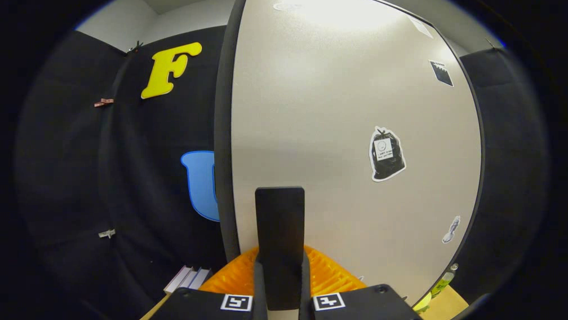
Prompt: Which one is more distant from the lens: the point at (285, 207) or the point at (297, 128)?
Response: The point at (297, 128), I'd say.

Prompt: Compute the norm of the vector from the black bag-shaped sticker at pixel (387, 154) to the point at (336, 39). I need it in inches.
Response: Roughly 5.7 in in a straight line.

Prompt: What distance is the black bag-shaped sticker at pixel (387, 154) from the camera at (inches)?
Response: Somewhere near 6.0 in.

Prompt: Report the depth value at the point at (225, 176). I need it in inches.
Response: I'd say 5.9 in.

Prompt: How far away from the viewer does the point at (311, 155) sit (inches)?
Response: Its depth is about 5.8 in.

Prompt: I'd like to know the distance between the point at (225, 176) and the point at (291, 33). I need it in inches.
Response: roughly 6.8 in

